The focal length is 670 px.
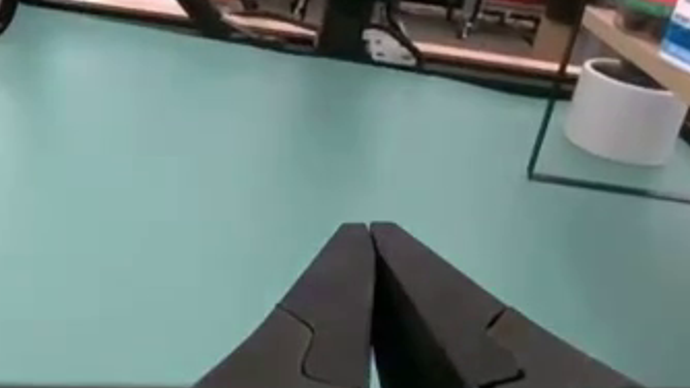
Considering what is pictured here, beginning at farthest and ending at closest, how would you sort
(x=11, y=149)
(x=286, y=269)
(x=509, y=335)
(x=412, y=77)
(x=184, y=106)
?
1. (x=412, y=77)
2. (x=184, y=106)
3. (x=11, y=149)
4. (x=286, y=269)
5. (x=509, y=335)

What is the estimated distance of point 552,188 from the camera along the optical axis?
55.4cm

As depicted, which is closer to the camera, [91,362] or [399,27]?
[91,362]

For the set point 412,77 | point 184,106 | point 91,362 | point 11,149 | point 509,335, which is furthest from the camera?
point 412,77

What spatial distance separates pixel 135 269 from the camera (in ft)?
1.204

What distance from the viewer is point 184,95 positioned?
590 millimetres

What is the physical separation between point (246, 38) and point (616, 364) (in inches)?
20.25

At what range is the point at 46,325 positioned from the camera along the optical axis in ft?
1.041

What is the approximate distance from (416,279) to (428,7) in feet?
14.378

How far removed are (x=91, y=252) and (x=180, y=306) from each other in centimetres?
6.7

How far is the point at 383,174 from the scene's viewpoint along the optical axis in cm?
52.3

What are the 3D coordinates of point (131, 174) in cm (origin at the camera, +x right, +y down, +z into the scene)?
(-14.8, -1.4, 45.4)

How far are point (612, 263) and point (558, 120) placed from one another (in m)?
0.269

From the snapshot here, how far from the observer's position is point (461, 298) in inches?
3.10

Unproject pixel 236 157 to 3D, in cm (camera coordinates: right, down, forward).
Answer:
(-8.3, -2.8, 50.4)

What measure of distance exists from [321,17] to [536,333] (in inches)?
30.39

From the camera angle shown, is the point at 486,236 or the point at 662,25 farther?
the point at 486,236

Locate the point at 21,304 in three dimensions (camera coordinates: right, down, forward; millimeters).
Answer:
(-161, 55, 326)

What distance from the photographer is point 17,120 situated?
493mm

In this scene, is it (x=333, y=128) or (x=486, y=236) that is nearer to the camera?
(x=486, y=236)

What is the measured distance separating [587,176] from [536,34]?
3.639 m

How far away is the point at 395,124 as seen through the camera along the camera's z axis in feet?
2.021

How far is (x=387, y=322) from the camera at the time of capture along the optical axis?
0.293 feet
